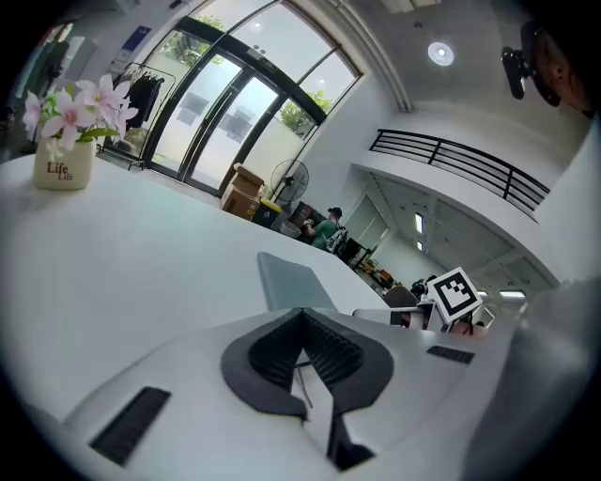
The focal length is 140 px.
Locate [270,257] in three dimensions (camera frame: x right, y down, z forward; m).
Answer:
(-0.066, 0.039, 0.311)

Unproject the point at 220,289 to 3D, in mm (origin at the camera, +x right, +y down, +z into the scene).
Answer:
(-110, 68, 175)

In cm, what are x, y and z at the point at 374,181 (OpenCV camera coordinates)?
(220.4, -175.5, 380.1)

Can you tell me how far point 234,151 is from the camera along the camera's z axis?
2.204m

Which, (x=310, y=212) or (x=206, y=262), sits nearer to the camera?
(x=206, y=262)

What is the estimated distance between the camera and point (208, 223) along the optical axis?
29.2 centimetres

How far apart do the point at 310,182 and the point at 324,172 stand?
1.349ft

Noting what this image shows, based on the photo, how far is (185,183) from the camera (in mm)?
2049

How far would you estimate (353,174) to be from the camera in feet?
10.902

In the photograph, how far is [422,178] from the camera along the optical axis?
1949 millimetres

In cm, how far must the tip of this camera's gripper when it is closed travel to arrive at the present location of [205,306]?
12.5

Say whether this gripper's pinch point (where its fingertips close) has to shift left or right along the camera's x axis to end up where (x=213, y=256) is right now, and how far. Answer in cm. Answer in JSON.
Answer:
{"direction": "left", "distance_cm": 15.6}

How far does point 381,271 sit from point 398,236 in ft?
6.188

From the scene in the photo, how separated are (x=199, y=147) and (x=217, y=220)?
265.6cm

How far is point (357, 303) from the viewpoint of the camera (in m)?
0.416

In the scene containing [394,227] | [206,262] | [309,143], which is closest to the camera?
[206,262]

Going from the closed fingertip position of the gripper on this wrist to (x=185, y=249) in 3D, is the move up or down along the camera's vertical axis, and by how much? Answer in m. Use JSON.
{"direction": "up", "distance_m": 0.039}

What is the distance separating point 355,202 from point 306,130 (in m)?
2.349

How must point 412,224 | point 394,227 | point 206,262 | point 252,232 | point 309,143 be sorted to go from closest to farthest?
point 206,262 → point 252,232 → point 309,143 → point 412,224 → point 394,227

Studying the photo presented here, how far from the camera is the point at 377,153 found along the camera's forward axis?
268.5 centimetres

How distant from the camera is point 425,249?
4889mm

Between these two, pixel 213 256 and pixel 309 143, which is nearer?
pixel 213 256

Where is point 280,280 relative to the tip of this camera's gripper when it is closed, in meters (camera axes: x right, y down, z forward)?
(-0.047, 0.023, 0.154)

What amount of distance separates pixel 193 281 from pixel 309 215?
2.504 meters

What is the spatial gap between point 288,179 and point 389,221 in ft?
16.640

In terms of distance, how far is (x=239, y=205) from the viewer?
6.569ft
